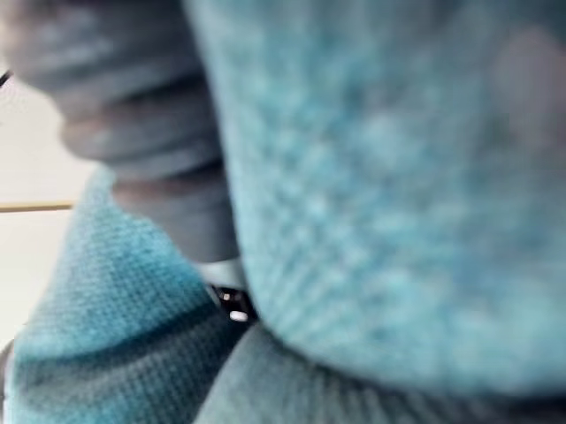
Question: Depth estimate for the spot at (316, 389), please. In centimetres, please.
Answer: Close to 5.5 cm.

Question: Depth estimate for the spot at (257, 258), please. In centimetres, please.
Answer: Close to 6.3 cm.

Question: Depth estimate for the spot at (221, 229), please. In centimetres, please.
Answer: Close to 6.4 cm.

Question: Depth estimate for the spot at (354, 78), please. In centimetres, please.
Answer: Close to 4.2 cm.

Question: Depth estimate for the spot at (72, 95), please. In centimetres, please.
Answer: Close to 4.8 cm.

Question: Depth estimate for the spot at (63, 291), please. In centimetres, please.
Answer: Close to 7.6 cm.

